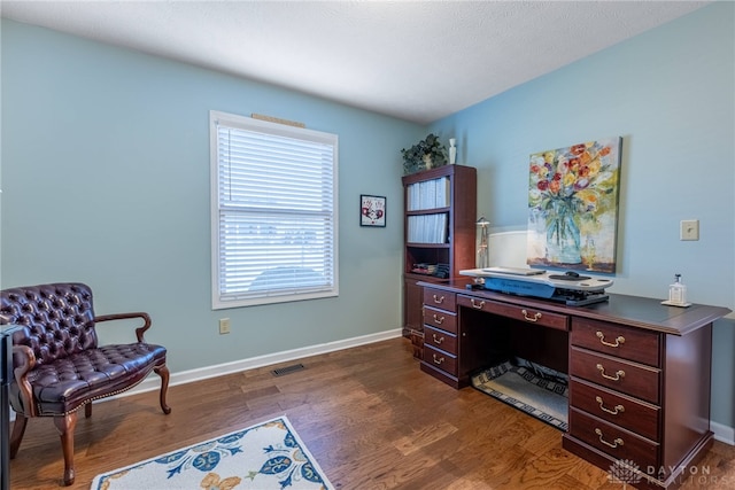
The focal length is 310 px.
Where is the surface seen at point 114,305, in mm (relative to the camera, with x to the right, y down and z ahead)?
(-1798, 432, 2209)

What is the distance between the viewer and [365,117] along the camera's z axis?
10.8 ft

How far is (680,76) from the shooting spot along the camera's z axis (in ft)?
6.14

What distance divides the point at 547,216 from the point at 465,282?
837mm

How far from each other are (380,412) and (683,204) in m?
2.25

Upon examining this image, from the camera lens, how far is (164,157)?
236 cm

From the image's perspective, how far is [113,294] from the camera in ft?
7.23

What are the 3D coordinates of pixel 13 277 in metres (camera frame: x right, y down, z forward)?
(-2.21, 0.20, 1.94)

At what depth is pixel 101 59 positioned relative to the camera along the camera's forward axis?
2.14 m

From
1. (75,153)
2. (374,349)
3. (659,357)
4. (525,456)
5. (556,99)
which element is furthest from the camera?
(374,349)

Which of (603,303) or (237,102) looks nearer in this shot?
(603,303)

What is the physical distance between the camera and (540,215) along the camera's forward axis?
2543 millimetres

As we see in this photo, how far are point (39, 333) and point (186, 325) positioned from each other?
0.82 metres

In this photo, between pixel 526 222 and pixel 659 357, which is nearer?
pixel 659 357

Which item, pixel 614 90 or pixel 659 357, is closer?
pixel 659 357

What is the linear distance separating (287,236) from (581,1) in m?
2.60

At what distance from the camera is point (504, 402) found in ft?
7.07

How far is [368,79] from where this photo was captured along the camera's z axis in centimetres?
262

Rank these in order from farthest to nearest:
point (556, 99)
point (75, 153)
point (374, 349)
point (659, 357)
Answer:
point (374, 349) → point (556, 99) → point (75, 153) → point (659, 357)

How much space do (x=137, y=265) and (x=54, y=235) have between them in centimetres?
48

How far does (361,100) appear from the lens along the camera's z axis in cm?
304

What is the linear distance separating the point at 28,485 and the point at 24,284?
118cm

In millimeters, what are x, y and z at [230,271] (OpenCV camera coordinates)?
(-1161, 223, 2631)
